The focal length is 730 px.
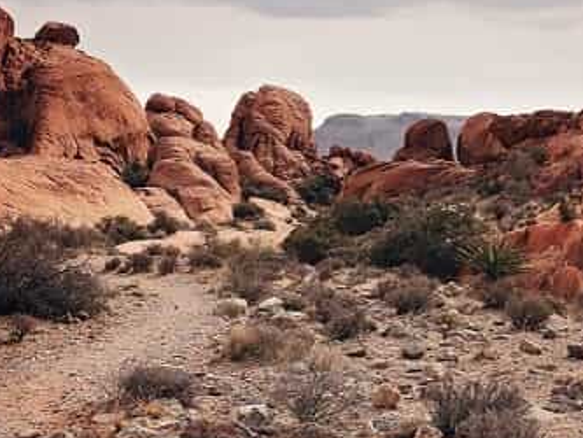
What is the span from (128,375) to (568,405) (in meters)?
4.85

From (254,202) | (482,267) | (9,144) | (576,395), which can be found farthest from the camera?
(254,202)

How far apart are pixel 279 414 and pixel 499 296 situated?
25.2 feet

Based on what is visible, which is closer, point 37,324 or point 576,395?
point 576,395

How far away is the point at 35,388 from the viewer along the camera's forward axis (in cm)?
856

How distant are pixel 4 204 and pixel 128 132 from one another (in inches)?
641

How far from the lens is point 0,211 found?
2568cm

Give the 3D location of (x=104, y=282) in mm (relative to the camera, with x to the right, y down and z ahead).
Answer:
(-4225, 1463, 17085)

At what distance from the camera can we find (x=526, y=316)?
11.8 m

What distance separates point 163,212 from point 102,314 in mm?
22966

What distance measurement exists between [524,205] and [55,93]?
24669 millimetres

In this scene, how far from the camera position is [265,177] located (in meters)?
50.4

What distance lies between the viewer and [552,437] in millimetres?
6592

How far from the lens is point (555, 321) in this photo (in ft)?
40.5

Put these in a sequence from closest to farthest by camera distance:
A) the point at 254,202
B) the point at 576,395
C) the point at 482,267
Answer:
the point at 576,395 → the point at 482,267 → the point at 254,202

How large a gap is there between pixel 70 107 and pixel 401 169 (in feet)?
56.8

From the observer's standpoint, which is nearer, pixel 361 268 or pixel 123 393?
pixel 123 393

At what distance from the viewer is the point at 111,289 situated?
1613cm

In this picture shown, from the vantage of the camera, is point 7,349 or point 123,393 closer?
point 123,393

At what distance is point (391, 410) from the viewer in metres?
7.66

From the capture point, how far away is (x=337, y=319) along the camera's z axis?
11761 millimetres

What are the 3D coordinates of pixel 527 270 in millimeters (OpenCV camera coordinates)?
(5478, 1197, 16357)

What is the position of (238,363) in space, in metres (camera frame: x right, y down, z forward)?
(-0.69, 1.93, 9.80)
